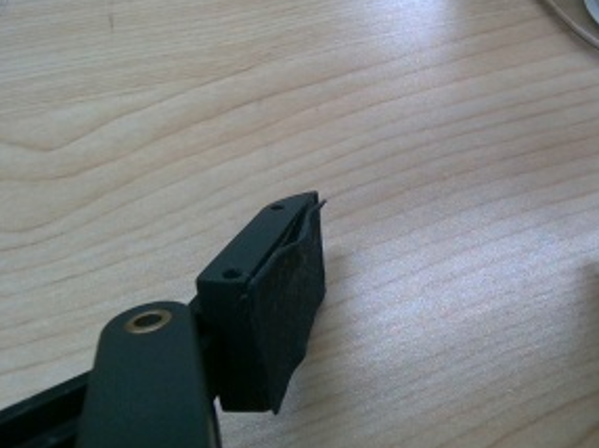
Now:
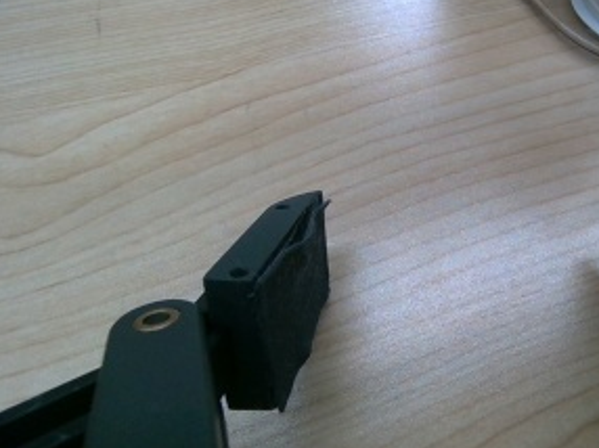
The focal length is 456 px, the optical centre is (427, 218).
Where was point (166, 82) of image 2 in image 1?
[178, 78]
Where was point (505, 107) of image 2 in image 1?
[517, 107]
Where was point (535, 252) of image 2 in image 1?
[546, 252]
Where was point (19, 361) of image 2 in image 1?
[32, 353]
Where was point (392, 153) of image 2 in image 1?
[404, 152]
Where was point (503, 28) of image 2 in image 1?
[516, 27]
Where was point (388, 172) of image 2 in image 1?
[399, 170]
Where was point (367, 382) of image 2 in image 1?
[378, 380]
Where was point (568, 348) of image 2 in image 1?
[579, 349]
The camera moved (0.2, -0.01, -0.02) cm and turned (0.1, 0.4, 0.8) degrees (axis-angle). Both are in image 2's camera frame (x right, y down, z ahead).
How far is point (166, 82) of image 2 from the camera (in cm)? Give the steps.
Same point in image 1: (178, 78)
Lens distortion: small
Without the rotation = (178, 78) rotated by (-0.1, -0.4, -0.8) degrees = (172, 82)
Shift in x = 172 − 166 = 6 px, too small to triangulate
Estimated depth ≈ 13.6 cm
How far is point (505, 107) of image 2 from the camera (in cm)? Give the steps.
Same point in image 1: (517, 107)
Lens distortion: small
Without the rotation = (517, 107) rotated by (-0.1, -0.4, -0.8) degrees = (512, 107)
Shift in x = 512 − 505 = 7 px, too small to triangulate
Estimated depth ≈ 13.0 cm
